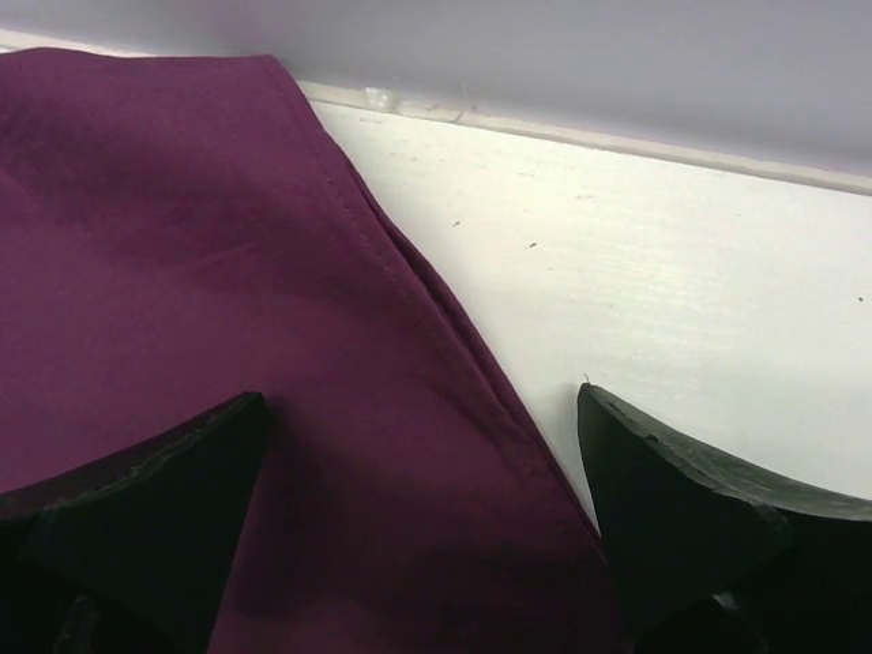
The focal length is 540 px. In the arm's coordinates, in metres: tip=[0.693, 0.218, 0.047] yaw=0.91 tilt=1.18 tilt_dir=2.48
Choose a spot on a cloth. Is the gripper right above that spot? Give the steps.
Cloth: at (198, 252)
Spot straight below the gripper: (419, 400)
Gap right in the picture ≈ -0.065 m
Gap up in the picture ≈ 0.042 m
Picture right, in the arm's axes = (cos(yaw), sin(yaw)) = (cos(0.91), sin(0.91)) = (0.614, 0.790)
Picture up, in the arm's axes = (-sin(yaw), cos(yaw)) = (-0.790, 0.614)
Move = gap right × picture right + gap up × picture up = -0.065 × (0.614, 0.790) + 0.042 × (-0.790, 0.614) = (-0.073, -0.026) m
Target = tip + move = (0.693, 0.218) + (-0.073, -0.026) = (0.620, 0.192) m
Length of the move = √((-0.073)² + (-0.026)²) = 0.077 m
Lined up (within 0.02 m)? 0.077 ≥ 0.02, so no
